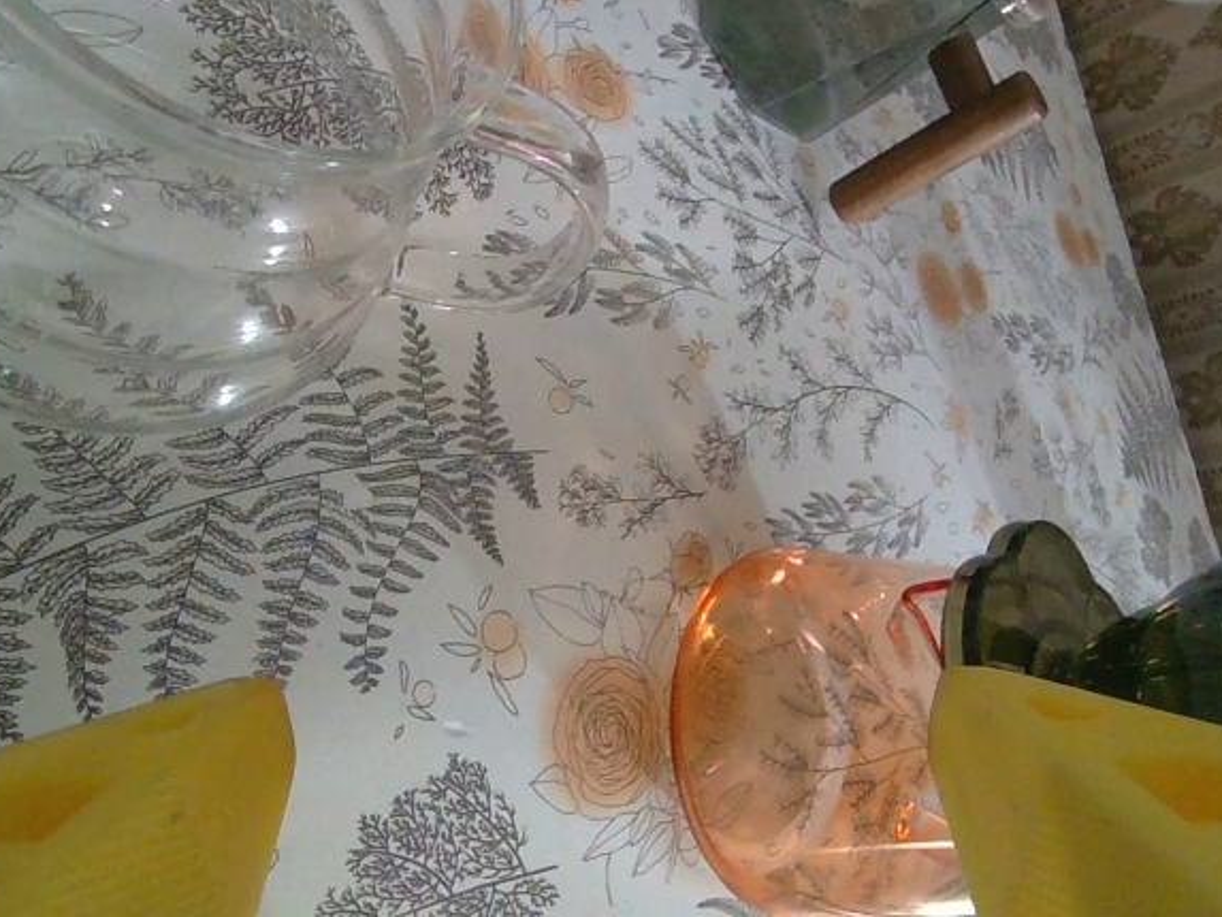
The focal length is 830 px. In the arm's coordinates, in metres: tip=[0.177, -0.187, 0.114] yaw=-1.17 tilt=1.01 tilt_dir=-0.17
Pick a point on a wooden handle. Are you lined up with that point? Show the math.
Wooden handle: at (986, 111)
Where the gripper would land, going straight down: (275, 707)
Error right in the picture ≈ 0.195 m
Error up in the picture ≈ 0.194 m
Picture right, in the arm's axes = (cos(yaw), sin(yaw)) = (cos(-1.17), sin(-1.17)) = (0.390, -0.921)
Picture up, in the arm's axes = (-sin(yaw), cos(yaw)) = (0.921, 0.390)
Move = error right × picture right + error up × picture up = 0.195 × (0.390, -0.921) + 0.194 × (0.921, 0.390) = (0.255, -0.104) m
New position = tip + move = (0.177, -0.187) + (0.255, -0.104) = (0.432, -0.291) m
Length of the move = √(0.255² + (-0.104)²) = 0.275 m
Lined up (within 0.02 m)? 0.275 ≥ 0.02, so no
